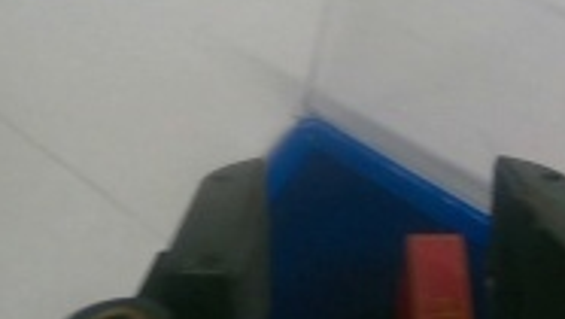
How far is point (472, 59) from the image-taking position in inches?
8.76

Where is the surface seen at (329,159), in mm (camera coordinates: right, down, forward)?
(14, 0, 189)

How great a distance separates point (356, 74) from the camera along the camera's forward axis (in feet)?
0.731

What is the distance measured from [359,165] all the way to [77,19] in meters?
0.125

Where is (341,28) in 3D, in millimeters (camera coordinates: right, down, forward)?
(21, -46, 234)

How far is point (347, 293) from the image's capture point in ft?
0.551

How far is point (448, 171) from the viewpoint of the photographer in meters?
0.201

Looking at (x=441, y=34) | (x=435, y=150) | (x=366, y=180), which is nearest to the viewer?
(x=366, y=180)

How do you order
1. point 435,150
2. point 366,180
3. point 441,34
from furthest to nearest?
point 441,34 → point 435,150 → point 366,180

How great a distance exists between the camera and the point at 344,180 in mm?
185

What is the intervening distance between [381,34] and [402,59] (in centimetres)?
1.3

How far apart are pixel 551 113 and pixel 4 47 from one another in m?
0.190

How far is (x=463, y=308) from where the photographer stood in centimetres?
12.0

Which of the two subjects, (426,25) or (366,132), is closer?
(366,132)

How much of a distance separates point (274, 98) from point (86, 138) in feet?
0.204

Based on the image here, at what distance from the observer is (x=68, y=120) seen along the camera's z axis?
0.728ft

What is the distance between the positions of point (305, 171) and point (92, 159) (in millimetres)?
71

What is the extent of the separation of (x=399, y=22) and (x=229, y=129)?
72 mm

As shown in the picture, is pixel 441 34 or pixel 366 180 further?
pixel 441 34

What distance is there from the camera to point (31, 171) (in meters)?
0.213

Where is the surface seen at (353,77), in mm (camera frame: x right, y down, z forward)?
(24, -28, 223)

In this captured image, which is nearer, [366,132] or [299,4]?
[366,132]

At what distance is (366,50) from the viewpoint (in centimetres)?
22.8
